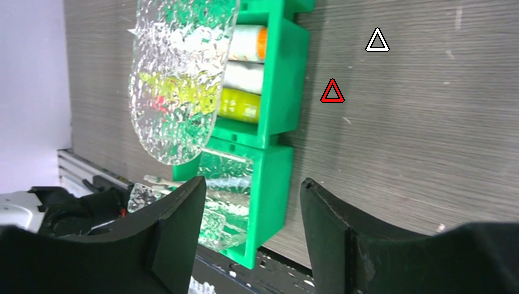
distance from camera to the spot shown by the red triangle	0.264 m
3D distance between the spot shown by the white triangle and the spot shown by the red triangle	0.059 m
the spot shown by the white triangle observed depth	0.235 m
